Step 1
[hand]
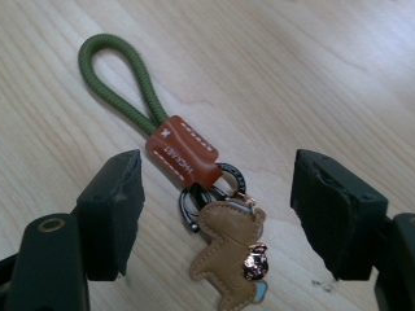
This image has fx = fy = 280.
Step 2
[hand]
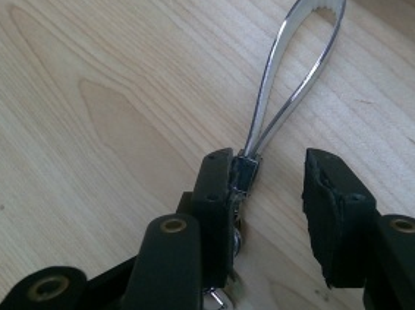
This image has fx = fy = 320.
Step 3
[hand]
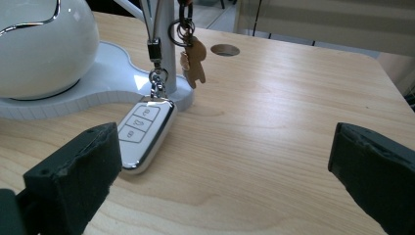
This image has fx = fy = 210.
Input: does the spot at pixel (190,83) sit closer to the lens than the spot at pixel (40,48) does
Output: no
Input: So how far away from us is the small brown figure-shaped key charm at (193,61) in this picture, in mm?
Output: 207
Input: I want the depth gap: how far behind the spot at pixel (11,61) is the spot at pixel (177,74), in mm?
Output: 136
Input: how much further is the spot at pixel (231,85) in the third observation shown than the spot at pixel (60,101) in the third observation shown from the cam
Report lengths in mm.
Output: 65
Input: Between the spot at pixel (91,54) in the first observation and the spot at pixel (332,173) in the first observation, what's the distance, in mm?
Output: 136
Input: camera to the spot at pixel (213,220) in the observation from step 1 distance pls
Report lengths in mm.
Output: 138
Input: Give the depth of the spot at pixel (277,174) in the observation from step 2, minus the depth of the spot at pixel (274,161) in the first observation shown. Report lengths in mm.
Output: -33
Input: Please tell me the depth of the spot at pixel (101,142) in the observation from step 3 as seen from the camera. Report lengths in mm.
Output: 74
